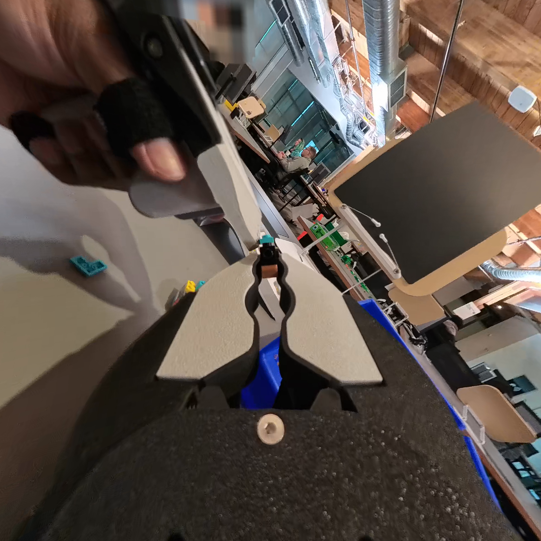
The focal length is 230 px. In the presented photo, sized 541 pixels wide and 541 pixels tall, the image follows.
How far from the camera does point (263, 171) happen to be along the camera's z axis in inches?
181.20

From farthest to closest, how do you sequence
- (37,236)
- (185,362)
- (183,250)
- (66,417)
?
(183,250) > (37,236) > (66,417) > (185,362)

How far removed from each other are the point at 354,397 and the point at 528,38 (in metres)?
4.255

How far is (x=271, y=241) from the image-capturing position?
12.7 centimetres

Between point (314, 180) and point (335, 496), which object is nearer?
point (335, 496)

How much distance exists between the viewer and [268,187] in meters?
4.424

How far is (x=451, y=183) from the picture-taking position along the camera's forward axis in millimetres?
509

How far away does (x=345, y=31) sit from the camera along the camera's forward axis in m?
4.740

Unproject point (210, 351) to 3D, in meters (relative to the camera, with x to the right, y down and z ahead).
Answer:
(-0.019, 0.025, 0.071)

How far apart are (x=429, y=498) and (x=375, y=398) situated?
20 millimetres

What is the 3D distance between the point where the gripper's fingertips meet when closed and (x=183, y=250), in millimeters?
150

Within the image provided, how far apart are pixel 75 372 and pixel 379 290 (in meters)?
2.399

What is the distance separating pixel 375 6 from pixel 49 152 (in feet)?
13.290

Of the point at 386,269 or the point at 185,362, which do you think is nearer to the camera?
the point at 185,362

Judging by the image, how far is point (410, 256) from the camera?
1.645 ft

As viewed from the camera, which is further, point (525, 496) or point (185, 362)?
point (525, 496)

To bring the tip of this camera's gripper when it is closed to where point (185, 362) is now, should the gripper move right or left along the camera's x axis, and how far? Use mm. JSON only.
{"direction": "left", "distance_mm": 25}

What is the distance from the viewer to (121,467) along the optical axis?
4.4 cm

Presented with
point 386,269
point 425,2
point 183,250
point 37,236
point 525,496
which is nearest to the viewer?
point 37,236

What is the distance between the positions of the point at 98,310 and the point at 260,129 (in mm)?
5478

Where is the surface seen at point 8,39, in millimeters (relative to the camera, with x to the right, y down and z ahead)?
(-102, -90, 88)

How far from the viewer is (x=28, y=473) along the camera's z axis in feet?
0.308

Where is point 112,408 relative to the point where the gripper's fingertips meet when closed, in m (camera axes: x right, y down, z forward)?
(-0.039, 0.042, -0.088)

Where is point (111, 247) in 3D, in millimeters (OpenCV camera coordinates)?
(-133, -19, 190)

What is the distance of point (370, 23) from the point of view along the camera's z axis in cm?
283.6

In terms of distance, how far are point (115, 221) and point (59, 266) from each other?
0.073 m

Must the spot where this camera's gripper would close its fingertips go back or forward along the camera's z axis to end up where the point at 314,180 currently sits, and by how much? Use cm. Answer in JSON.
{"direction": "forward", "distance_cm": 380.7}
